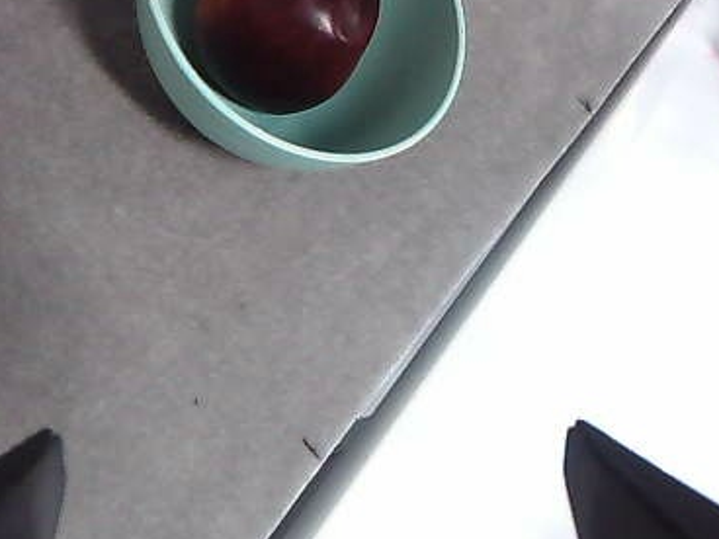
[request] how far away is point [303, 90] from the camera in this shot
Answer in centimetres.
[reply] 30.3
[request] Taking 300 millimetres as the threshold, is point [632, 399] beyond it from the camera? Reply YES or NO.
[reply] YES
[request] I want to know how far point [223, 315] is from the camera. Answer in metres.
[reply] 0.311
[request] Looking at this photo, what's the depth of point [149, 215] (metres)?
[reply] 0.305
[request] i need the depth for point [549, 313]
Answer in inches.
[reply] 15.2
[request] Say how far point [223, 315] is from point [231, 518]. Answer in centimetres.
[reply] 6.8
